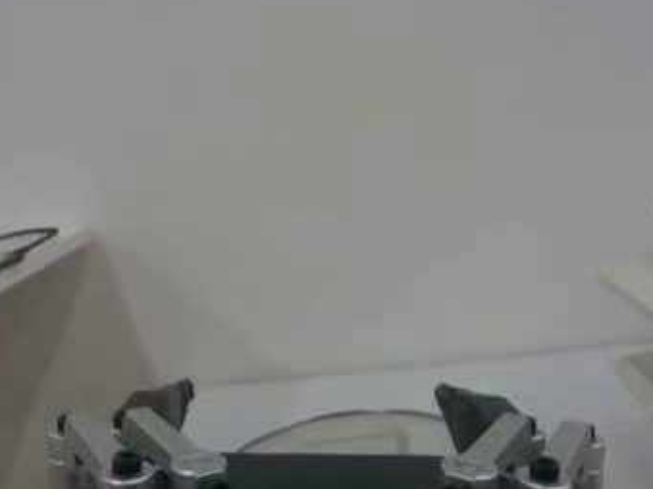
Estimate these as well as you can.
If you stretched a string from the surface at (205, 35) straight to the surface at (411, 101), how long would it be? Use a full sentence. Taking depth into account, the surface at (205, 35) and the surface at (411, 101) are 0.225 meters apart.
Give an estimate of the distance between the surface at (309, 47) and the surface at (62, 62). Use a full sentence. A string stretched from the surface at (309, 47) to the surface at (62, 62) would measure 0.266 meters.
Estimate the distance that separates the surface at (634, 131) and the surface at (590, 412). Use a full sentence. In the real scene, the surface at (634, 131) and the surface at (590, 412) are separated by 0.290 meters, point to point.
